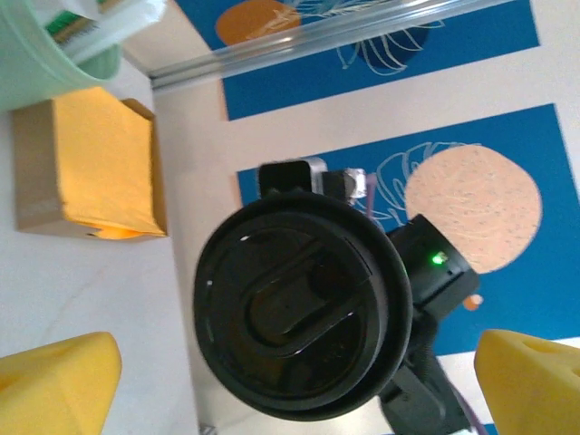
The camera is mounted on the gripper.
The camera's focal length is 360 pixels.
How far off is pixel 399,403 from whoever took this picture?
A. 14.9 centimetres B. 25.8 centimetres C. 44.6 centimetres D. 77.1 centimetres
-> B
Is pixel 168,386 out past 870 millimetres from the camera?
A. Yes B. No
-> B
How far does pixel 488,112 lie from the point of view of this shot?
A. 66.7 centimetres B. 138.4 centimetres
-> A
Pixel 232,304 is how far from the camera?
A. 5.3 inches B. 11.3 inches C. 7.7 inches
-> A
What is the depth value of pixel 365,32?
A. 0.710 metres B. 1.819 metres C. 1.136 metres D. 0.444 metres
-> A
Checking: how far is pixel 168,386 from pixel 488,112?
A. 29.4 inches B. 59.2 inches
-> A
